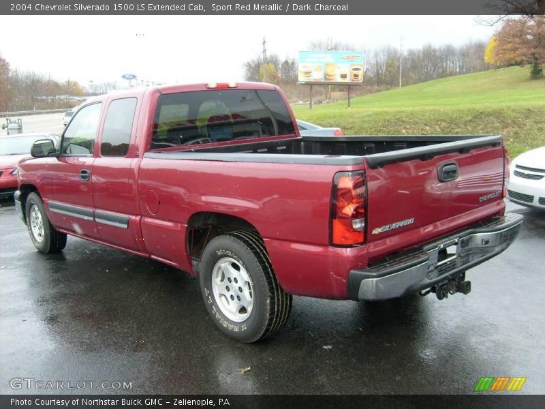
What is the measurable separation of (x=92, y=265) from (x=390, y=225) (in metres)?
4.05

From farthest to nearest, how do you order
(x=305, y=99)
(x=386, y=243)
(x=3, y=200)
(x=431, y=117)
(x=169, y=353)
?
(x=305, y=99)
(x=431, y=117)
(x=3, y=200)
(x=169, y=353)
(x=386, y=243)

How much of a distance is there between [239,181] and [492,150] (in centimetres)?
205

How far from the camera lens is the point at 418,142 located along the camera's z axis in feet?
14.9

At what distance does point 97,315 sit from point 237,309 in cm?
148

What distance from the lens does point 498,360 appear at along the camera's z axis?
3193 millimetres

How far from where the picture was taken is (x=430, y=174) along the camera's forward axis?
3.10 metres

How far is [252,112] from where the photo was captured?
4.91 meters

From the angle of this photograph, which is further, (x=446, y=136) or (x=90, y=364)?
(x=446, y=136)

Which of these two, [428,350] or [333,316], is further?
[333,316]

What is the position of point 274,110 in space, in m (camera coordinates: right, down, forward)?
(0.03, -1.03, 5.10)

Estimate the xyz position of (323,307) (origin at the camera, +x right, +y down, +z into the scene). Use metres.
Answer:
(0.46, 0.93, 4.18)

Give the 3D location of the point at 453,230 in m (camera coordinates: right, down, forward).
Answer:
(1.32, 0.19, 3.39)

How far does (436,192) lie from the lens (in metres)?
3.17

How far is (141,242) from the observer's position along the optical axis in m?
4.24

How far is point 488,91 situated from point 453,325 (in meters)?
46.3

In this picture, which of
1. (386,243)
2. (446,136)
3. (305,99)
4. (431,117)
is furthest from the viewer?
(305,99)

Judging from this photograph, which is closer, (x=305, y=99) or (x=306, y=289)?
(x=306, y=289)

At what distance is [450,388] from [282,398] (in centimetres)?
106

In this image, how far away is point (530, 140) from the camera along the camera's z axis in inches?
544

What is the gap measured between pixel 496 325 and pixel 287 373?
70.5 inches

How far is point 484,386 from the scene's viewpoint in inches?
115

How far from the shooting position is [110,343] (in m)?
3.66
